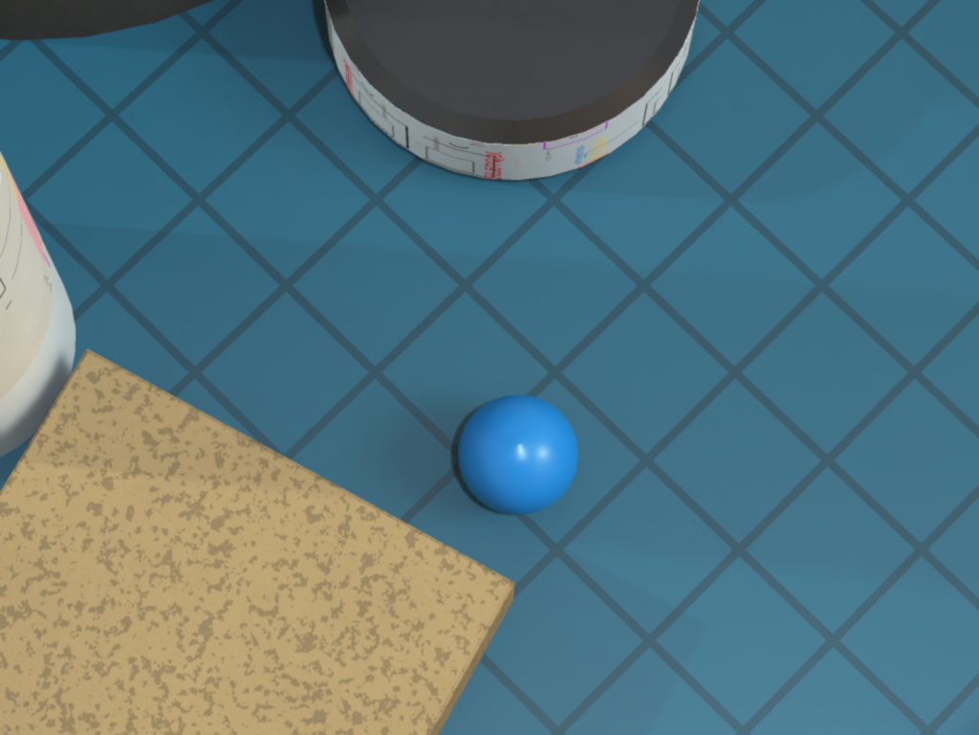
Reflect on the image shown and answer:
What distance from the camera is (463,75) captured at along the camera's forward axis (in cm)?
65.3

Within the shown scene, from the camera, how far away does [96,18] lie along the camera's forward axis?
0.681 meters

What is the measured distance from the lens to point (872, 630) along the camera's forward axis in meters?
0.660

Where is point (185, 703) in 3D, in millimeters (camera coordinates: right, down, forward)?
(-64, 71, 630)

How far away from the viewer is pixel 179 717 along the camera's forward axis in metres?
0.629

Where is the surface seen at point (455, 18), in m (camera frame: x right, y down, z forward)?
(-0.007, -0.077, 0.656)

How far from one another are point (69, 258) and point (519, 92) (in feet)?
0.365

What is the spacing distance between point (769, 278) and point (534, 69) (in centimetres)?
7.5

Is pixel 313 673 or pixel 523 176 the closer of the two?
pixel 313 673

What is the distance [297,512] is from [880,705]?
135 millimetres

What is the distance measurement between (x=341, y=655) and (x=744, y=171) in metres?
0.148

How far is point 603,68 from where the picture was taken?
65.4cm

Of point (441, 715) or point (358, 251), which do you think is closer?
point (441, 715)

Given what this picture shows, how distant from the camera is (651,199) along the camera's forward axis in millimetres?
684

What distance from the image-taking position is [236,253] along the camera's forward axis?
679 mm

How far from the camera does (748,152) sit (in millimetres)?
687

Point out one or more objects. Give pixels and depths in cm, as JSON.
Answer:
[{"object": "ball", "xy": [517, 455], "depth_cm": 64.2}]
